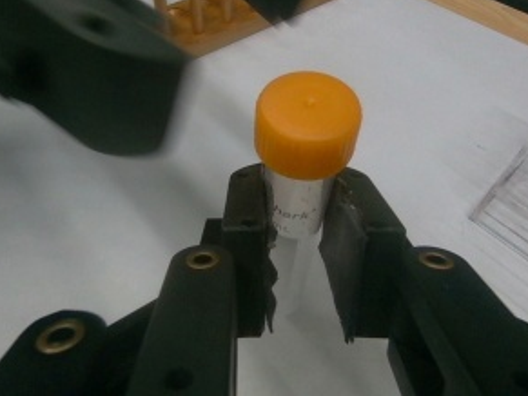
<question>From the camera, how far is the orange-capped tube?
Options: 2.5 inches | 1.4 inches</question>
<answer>2.5 inches</answer>
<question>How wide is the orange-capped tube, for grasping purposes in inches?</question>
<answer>0.6 inches</answer>
